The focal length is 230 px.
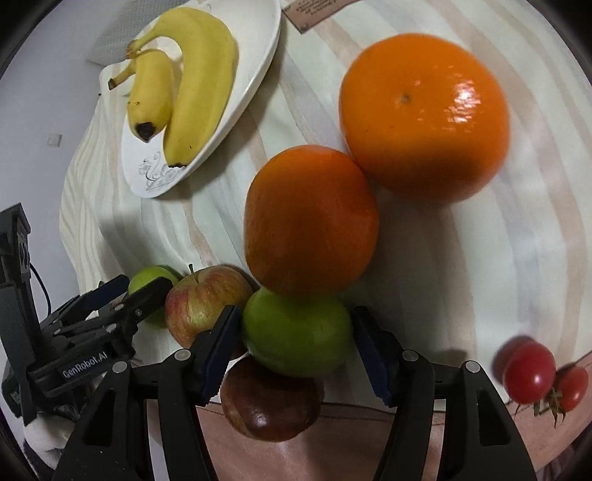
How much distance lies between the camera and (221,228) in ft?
0.43

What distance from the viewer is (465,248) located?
0.08 meters

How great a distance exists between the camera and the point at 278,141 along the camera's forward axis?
0.10 metres

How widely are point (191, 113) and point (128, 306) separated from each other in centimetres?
12.5

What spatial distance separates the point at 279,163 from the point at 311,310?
59 mm

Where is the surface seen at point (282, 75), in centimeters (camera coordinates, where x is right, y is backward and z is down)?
(-0.7, -9.5, -9.3)

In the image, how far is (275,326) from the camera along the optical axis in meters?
0.09

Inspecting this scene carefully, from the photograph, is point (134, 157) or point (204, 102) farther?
point (134, 157)

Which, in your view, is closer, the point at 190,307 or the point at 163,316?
the point at 190,307

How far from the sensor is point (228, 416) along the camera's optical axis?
0.10 m

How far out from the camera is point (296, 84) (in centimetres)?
9.1

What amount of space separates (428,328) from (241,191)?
12.1 cm

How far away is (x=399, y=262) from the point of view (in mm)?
94

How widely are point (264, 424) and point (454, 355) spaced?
0.343 ft

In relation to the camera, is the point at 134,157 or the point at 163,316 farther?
the point at 134,157

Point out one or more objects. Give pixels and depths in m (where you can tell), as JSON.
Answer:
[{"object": "glossy orange", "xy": [425, 114]}, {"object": "matte orange", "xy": [310, 221], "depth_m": 0.069}, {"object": "dark red apple", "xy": [269, 403], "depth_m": 0.097}]

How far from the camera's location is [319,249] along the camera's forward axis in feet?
0.23

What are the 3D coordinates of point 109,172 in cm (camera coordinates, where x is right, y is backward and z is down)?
(-20.6, -17.8, -8.7)
